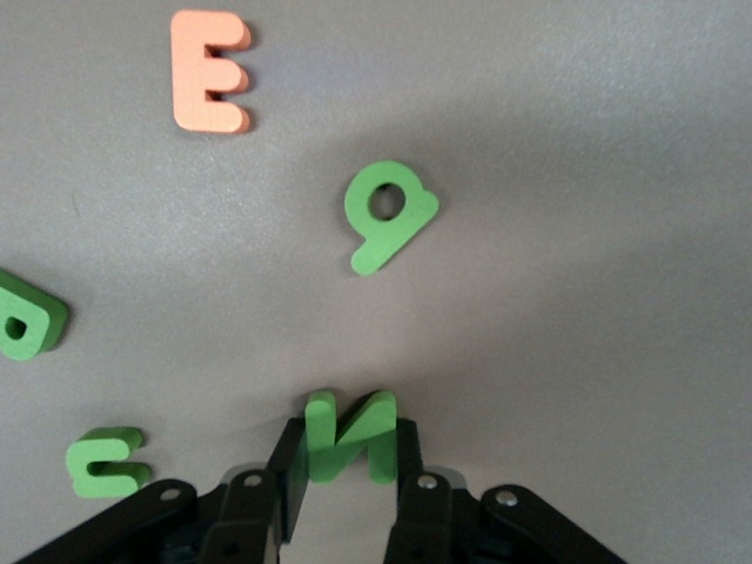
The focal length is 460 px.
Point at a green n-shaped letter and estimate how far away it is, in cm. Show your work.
Position in the image: (371, 428)
Endpoints: (307, 437), (395, 437)
Apparent span = 395 - 307 = 88 px
Actual span ~ 2.9 cm
Distance = focal length * actual span / apparent span = 460 * 2.9 / 88 = 15.2 cm
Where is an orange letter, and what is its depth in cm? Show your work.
Position in the image: (202, 75)
Endpoints: (173, 71), (243, 71)
Apparent span = 243 - 173 = 70 px
Actual span ~ 2.0 cm
Distance = focal length * actual span / apparent span = 460 * 2.0 / 70 = 13.1 cm
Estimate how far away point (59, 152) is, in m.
0.141
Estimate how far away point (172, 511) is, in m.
0.103
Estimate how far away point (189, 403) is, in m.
0.159
